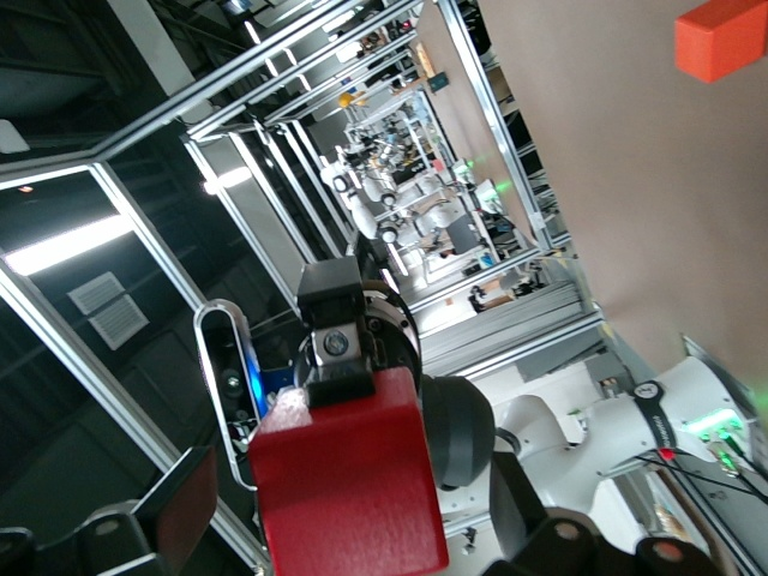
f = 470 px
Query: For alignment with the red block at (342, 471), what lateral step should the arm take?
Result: Left by 0.3 cm
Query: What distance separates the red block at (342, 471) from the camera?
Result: Approximately 14.6 cm
